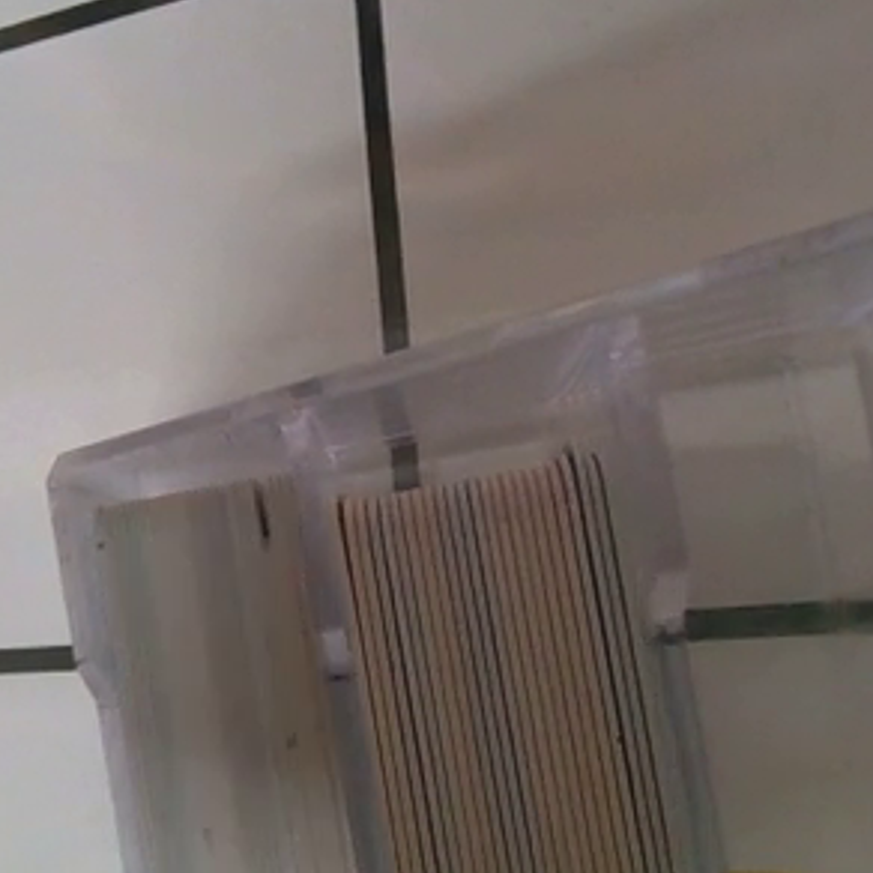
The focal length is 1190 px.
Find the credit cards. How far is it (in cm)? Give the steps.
Position in the image: (512, 793)
Edge pixels: (396, 872), (665, 828)
Span in pixels = sqrt((665 - 396)^2 + (872 - 828)^2) = 273 px
Actual span ≈ 2.2 cm
Depth = focal length * actual span / span in pixels = 1190 * 2.2 / 273 = 9.6 cm
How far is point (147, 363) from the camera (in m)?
0.18
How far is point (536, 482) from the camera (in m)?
0.09
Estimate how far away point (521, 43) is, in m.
0.16
